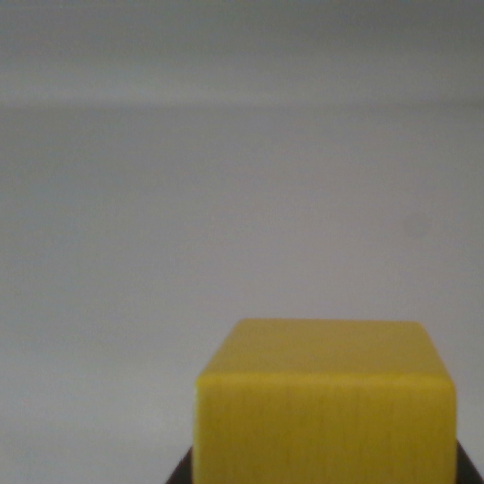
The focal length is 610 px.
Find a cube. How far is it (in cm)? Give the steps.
Pixel: (306, 400)
Edge pixels: (195, 401), (455, 401)
Apparent size = 455 − 195 = 260 px
Physical size ≈ 3.9 cm
Depth = focal length × physical size / apparent size = 610 × 3.9 / 260 = 9.2 cm
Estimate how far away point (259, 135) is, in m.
0.34
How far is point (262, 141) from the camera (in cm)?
33.7
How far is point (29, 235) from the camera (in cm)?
34.9
